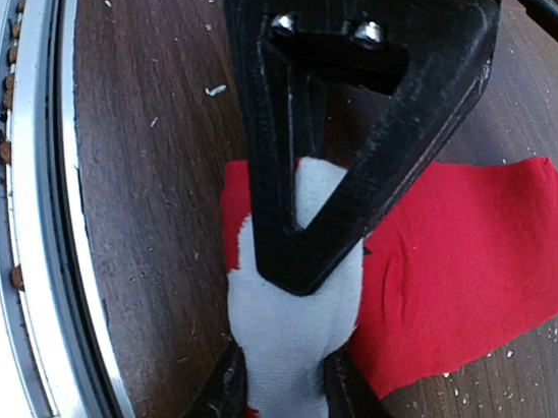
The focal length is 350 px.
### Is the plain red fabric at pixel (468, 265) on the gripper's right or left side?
right

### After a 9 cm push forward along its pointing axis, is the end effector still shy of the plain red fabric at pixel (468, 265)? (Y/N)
N

